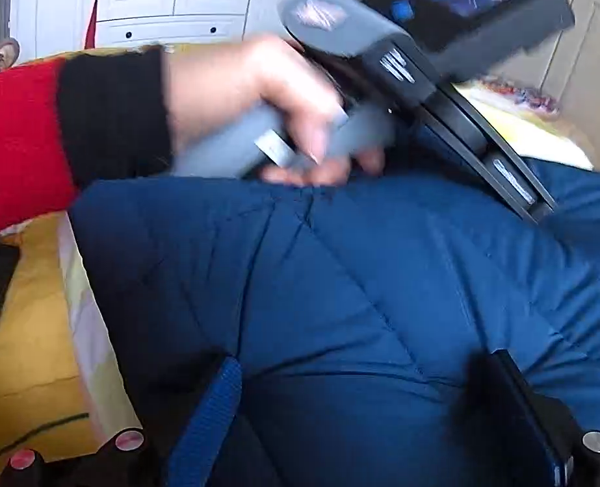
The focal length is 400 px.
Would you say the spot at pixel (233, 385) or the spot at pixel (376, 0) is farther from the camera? The spot at pixel (376, 0).
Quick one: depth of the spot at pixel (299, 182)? 187 mm.
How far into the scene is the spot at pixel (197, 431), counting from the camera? 84 mm.
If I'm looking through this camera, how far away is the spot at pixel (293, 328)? 119 mm.
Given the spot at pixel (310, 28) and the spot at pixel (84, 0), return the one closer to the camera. The spot at pixel (310, 28).
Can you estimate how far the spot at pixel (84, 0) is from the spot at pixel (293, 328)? 1950 mm.
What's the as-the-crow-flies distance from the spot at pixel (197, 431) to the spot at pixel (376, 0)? 179 mm.
